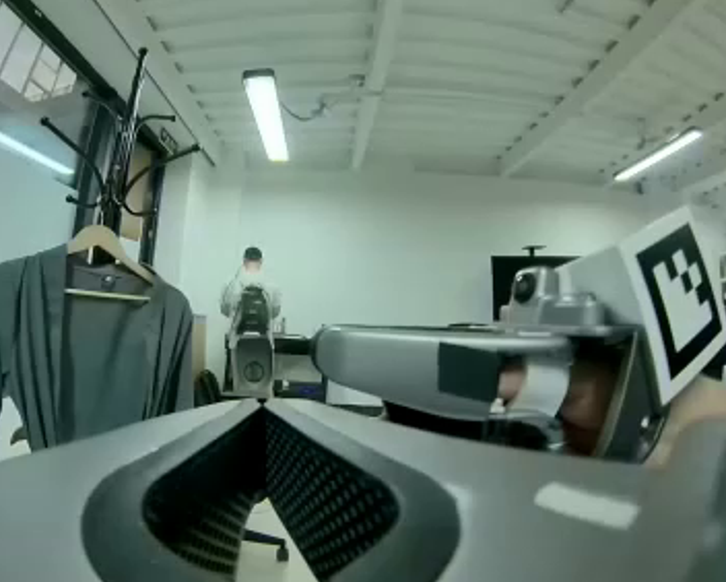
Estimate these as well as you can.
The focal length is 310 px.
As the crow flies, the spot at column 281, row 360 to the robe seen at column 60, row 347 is 2.74 m.
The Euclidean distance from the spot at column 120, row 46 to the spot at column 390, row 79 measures 2.01 m.
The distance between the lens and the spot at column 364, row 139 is 2.87 m.
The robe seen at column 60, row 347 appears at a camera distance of 0.40 m.
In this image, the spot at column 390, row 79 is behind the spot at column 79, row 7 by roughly 1.38 m.
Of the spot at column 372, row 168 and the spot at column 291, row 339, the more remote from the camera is the spot at column 372, row 168.
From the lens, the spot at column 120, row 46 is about 1.22 m away.
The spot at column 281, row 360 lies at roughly 3.06 m from the camera.
